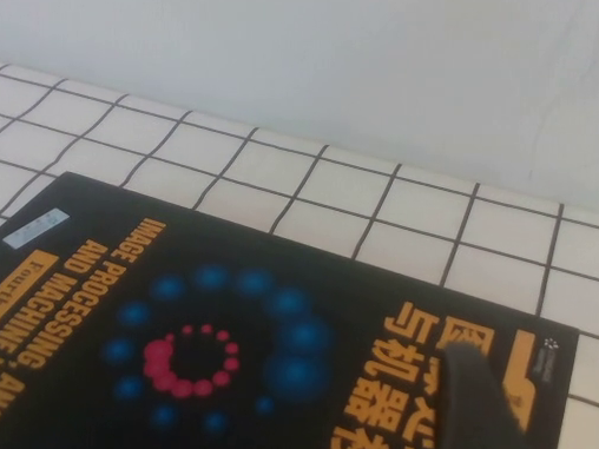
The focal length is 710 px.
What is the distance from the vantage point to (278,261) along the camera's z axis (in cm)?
32.7

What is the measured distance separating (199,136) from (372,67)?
0.392 ft

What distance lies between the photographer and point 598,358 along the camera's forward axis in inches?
12.88

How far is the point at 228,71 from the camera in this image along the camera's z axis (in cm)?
45.2

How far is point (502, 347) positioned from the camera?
0.29 metres

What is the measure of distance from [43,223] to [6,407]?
0.10m

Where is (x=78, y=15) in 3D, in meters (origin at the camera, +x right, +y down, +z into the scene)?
(-0.143, -0.135, 0.474)

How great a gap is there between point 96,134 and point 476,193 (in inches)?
9.40

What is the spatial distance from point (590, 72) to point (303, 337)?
0.20 m

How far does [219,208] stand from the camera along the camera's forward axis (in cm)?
40.4

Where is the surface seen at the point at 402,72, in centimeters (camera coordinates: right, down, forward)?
(5.8, -8.5, 40.4)

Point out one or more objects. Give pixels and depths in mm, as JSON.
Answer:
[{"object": "book", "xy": [170, 377], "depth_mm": 278}]

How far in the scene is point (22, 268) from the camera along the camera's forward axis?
1.053 ft

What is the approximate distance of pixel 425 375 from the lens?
0.28 metres

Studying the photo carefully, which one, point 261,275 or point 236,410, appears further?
point 261,275

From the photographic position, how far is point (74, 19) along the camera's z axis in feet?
1.56

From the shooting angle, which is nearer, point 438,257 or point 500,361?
point 500,361

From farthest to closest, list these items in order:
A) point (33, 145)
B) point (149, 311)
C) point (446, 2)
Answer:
point (33, 145)
point (446, 2)
point (149, 311)
